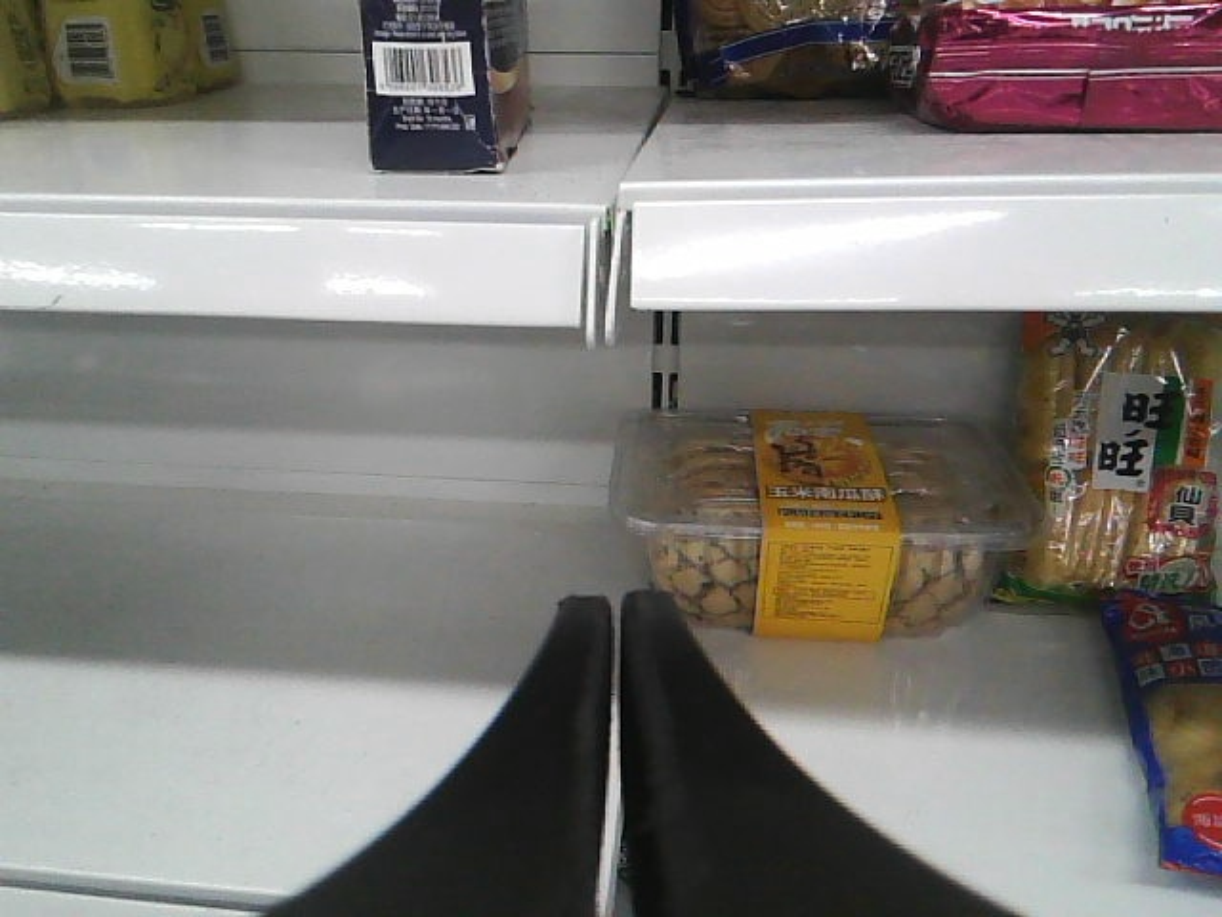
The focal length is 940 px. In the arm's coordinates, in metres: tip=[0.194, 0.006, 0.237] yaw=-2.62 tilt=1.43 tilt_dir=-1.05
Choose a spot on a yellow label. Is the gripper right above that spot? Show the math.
Yellow label: pixel (821, 526)
Where the gripper would land: below the image
Error right in the image ~ 0.119 m
Error up in the image ~ 0.334 m
Image right, in the arm's axes = (cos(yaw), sin(yaw)) = (cos(-2.62), sin(-2.62)) = (-0.867, -0.498)
Image up, in the arm's axes = (-sin(yaw), cos(yaw)) = (0.498, -0.867)
Move = error right * image right + error up * image up = 0.119 * (-0.867, -0.498) + 0.334 * (0.498, -0.867) = (0.063, -0.349) m
New position = tip + move = (0.194, 0.006) + (0.063, -0.349) = (0.257, -0.343) m
Length of the move = sqrt(0.063**2 + (-0.349)**2) = 0.355 m
Lined up (within 0.02 m)? 0.355 >= 0.02, so no
